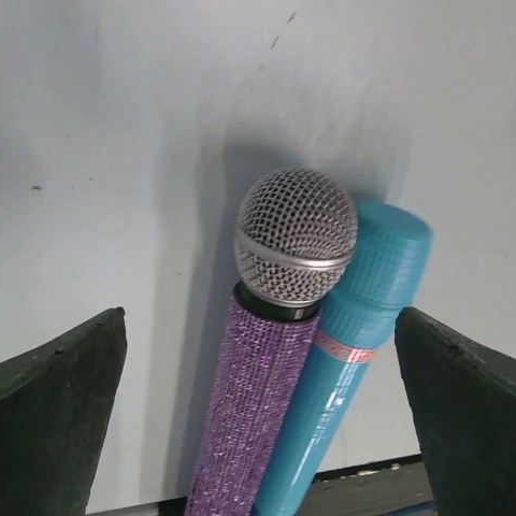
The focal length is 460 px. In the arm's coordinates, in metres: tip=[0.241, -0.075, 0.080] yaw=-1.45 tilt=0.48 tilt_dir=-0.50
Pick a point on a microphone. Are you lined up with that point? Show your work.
Microphone: at (294, 244)
Going straight down, the gripper lands at: (215, 230)
Gap right in the image ≈ 0.021 m
Gap up in the image ≈ 0.012 m (measured in the arm's xy plane; from this camera angle, the point appears below the landing spot)
Image right, in the arm's axes = (cos(yaw), sin(yaw)) = (cos(-1.45), sin(-1.45)) = (0.121, -0.993)
Image up, in the arm's axes = (-sin(yaw), cos(yaw)) = (0.993, 0.121)
Move = gap right × image right + gap up × image up = 0.021 × (0.121, -0.993) + 0.012 × (0.993, 0.121) = (0.014, -0.019) m
New position = tip + move = (0.241, -0.075) + (0.014, -0.019) = (0.255, -0.094) m
Distance to move = √(0.014² + (-0.019)²) = 0.024 m
Lined up (within 0.02 m)? 0.024 ≥ 0.02, so no
